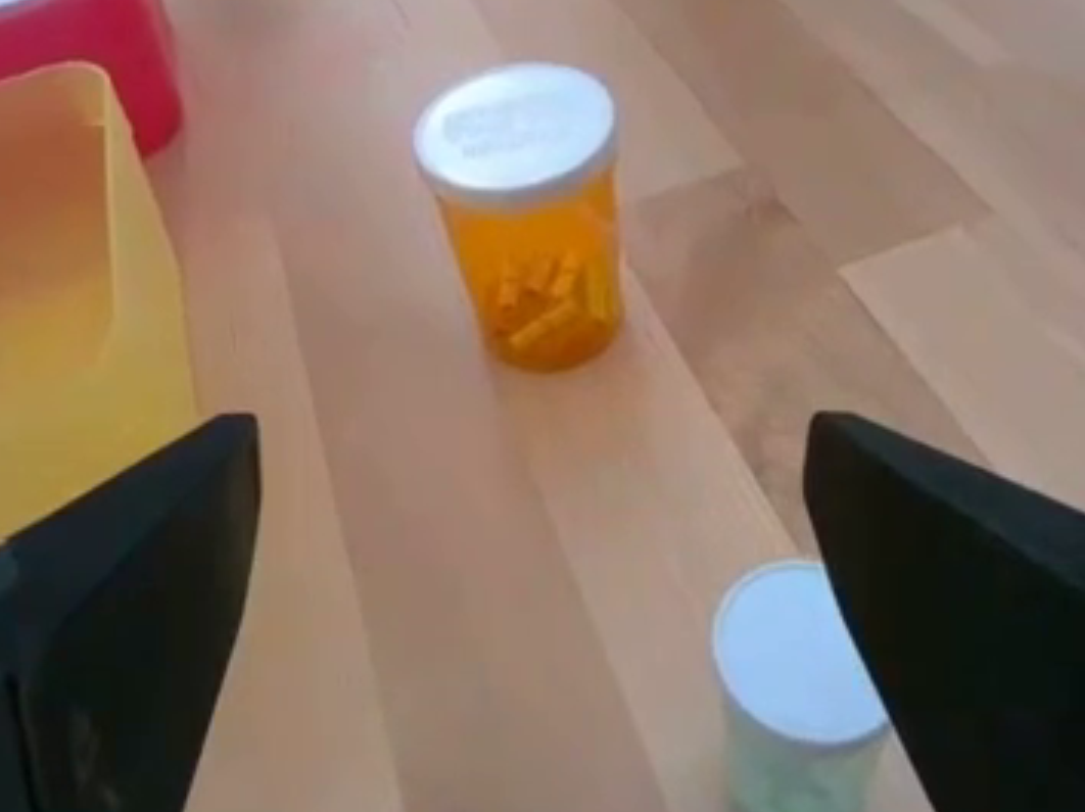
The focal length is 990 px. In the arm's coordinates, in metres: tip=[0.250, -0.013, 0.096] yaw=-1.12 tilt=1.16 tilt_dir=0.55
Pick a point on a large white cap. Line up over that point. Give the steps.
Large white cap: pixel (798, 681)
Spot straight below the gripper: (635, 780)
Offset right in the image ≈ 0.026 m
Offset up in the image ≈ -0.009 m, after correcting for the viewing angle (in raw pixels, the point is above the landing spot)
Image right, in the arm's axes = (cos(yaw), sin(yaw)) = (cos(-1.12), sin(-1.12)) = (0.436, -0.900)
Image up, in the arm's axes = (-sin(yaw), cos(yaw)) = (0.900, 0.436)
Move = offset right × image right + offset up × image up = 0.026 × (0.436, -0.900) + (-0.009) × (0.900, 0.436) = (0.003, -0.027) m
New position = tip + move = (0.250, -0.013) + (0.003, -0.027) = (0.253, -0.040) m
Distance to move = √(0.003² + (-0.027)²) = 0.027 m
Lined up to begin with (within 0.02 m)? 0.027 ≥ 0.02, so no
